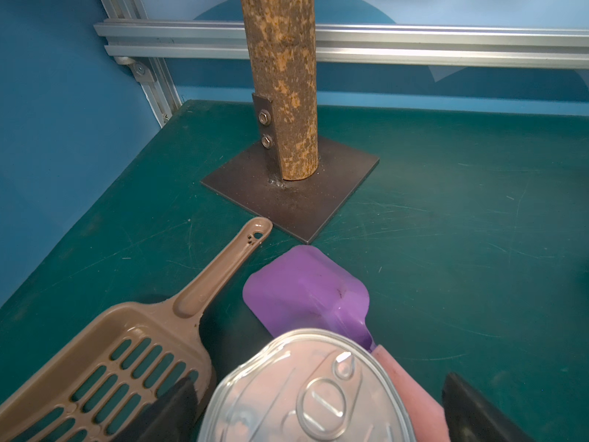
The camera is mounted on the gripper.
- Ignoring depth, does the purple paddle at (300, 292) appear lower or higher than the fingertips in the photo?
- The purple paddle at (300, 292) is higher in the photo.
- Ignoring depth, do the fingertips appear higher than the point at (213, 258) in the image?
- No.
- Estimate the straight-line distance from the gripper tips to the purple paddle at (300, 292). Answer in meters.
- About 0.071 m.
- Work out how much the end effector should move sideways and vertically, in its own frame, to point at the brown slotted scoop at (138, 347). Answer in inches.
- The gripper should go 4.5 in left and 1.7 in down.
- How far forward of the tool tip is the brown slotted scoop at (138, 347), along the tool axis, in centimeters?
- Close to 4.8 cm.
